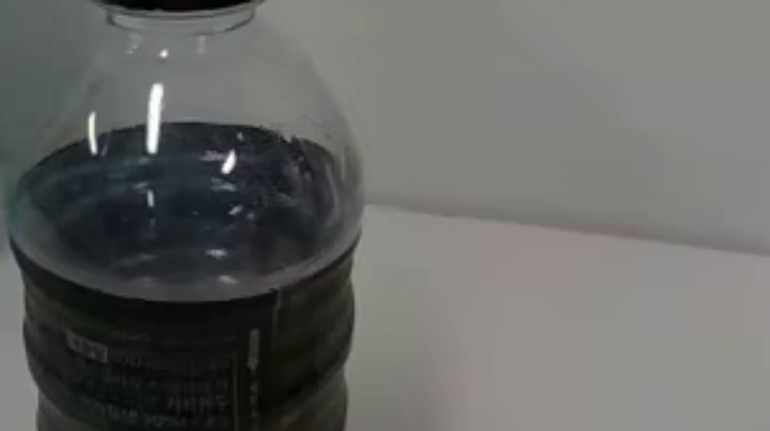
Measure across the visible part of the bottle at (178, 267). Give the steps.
Actual span: about 6.0 cm
Edges: (19, 267), (353, 267)
Apparent span = 353 - 19 = 334 px
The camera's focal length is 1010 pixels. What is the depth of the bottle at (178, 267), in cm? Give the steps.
Depth = focal length * actual span / apparent span = 1010 * 6.0 / 334 = 18.1 cm
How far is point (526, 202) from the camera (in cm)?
40.8
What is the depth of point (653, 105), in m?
0.375
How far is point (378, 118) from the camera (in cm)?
40.2
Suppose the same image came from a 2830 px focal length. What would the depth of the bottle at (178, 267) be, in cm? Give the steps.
Depth = focal length * actual span / apparent span = 2830 * 6.0 / 334 = 50.8 cm
